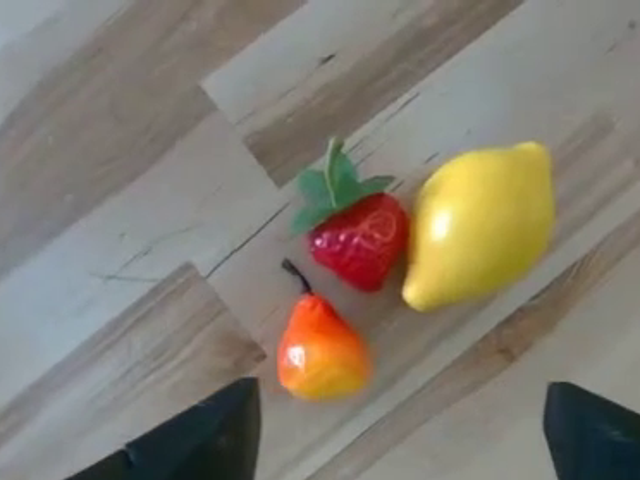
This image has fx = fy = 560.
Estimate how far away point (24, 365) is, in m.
0.188
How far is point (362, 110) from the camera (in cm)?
19.4
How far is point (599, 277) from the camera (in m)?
0.213
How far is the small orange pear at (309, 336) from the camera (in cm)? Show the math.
Physical span: about 2.6 cm
Edges: (278, 365), (336, 312)
Apparent span = sqrt((336 - 278)^2 + (365 - 312)^2) = 79 px
Depth = focal length * physical span / apparent span = 560 * 2.6 / 79 = 18.4 cm
